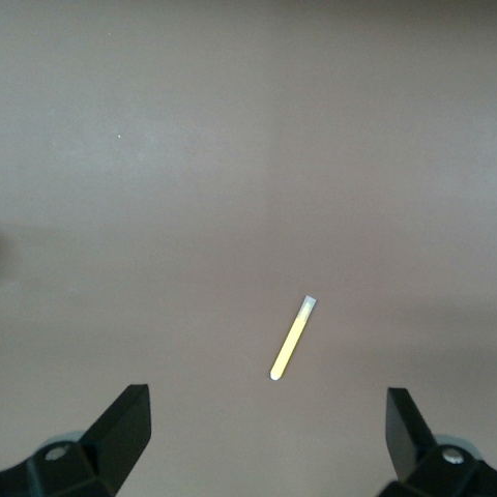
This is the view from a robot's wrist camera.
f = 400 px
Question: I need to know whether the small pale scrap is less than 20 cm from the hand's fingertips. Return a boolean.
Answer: false

